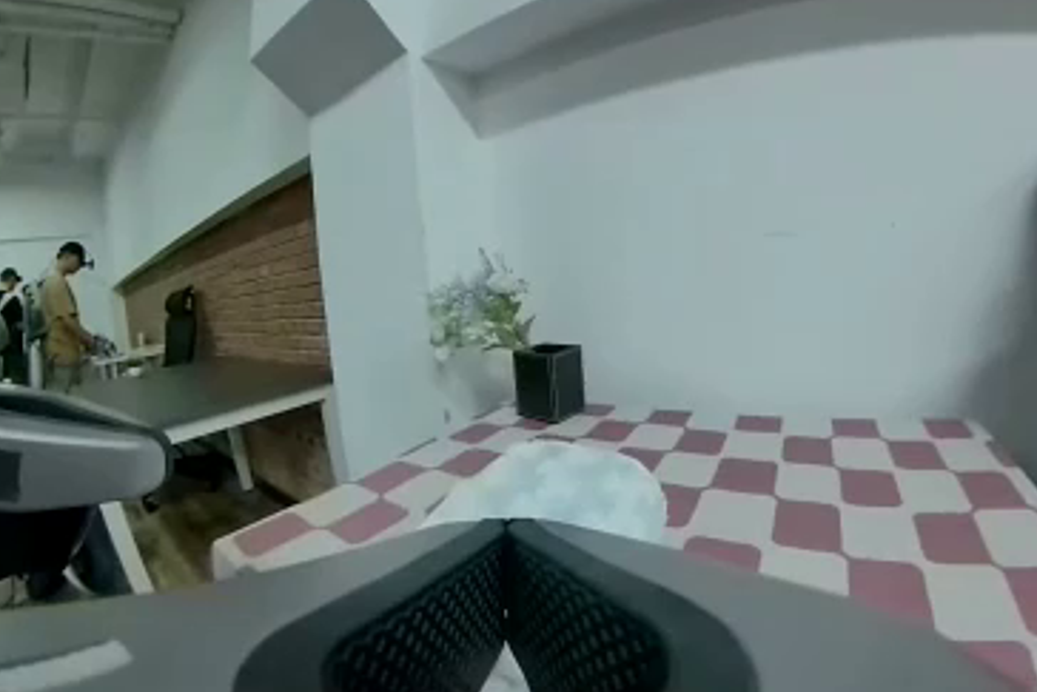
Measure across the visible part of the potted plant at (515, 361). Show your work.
True size ≈ 28.6 cm
Opposite edges: (450, 283), (561, 416)
Apparent size = √((561 - 450)² + (416 - 283)²) = 173 px
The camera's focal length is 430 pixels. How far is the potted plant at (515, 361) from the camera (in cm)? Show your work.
Distance = focal length · true size / apparent size = 430 · 28.6 / 173 = 71.1 cm
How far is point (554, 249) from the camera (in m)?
0.857
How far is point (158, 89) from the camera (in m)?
2.279
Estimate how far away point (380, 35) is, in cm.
76.0
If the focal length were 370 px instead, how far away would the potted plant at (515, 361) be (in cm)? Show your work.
Distance = focal length · true size / apparent size = 370 · 28.6 / 173 = 61.2 cm
